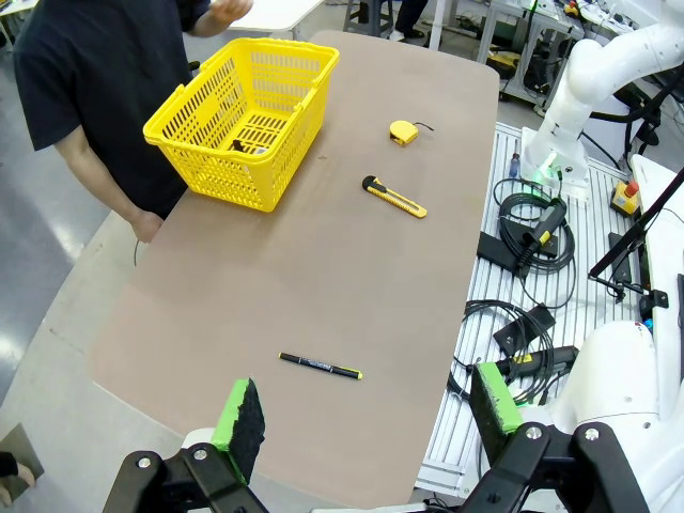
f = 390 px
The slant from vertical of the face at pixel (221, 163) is 13°.
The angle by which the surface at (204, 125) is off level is 85°.
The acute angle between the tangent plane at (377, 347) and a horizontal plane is 0°.
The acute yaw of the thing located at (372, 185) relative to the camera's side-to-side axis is 38°.
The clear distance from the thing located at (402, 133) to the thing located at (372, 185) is 0.121 m.
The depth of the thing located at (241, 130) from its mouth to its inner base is 0.185 m.
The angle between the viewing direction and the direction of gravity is 30°.
